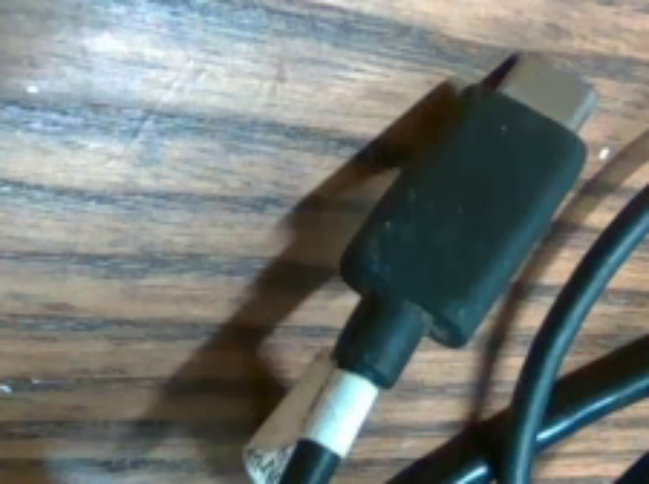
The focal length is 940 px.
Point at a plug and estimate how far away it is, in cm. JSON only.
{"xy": [460, 217], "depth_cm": 7.9}
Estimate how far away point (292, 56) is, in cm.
7.7
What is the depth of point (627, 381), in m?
0.108
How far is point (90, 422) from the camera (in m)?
0.084
